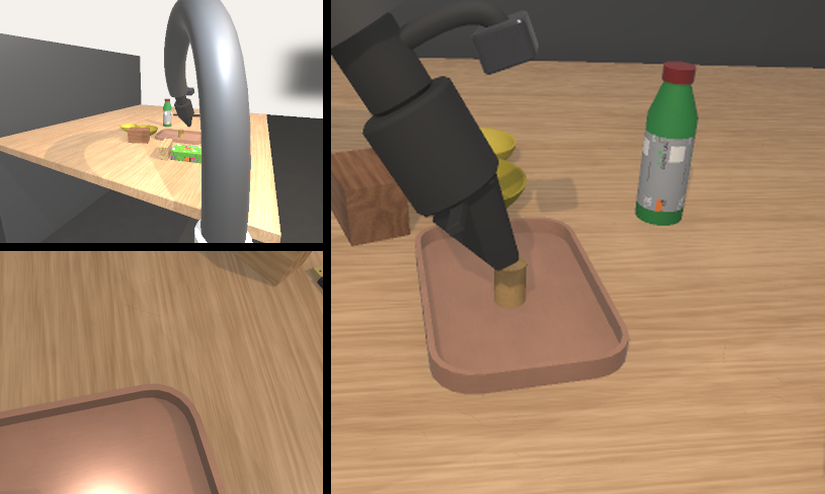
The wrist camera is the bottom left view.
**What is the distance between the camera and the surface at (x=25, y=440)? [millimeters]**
182

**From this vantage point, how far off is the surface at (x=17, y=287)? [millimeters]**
241

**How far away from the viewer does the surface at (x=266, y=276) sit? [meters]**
0.279

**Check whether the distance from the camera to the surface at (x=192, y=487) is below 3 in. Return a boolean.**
false

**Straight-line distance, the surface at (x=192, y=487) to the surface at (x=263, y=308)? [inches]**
6.5

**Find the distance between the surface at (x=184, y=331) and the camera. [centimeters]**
24.3

